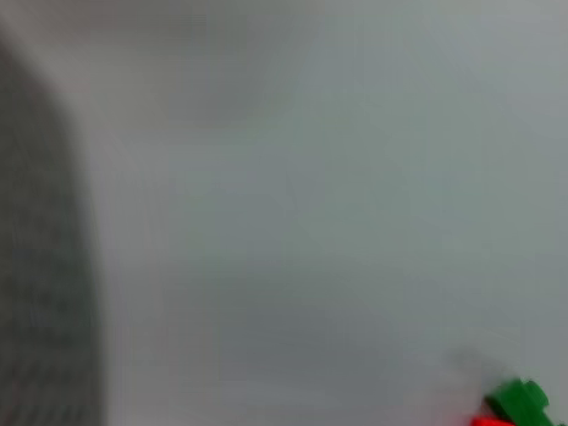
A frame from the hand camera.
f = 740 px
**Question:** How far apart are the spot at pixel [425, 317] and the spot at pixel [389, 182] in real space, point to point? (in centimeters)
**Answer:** 4.7 cm

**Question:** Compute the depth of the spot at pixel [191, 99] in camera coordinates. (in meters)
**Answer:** 0.262 m

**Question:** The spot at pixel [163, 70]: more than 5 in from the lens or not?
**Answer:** yes

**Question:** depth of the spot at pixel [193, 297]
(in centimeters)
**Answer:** 24.6 cm

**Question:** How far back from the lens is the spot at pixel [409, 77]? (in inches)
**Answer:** 10.1 in

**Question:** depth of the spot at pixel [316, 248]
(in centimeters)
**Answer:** 24.6 cm

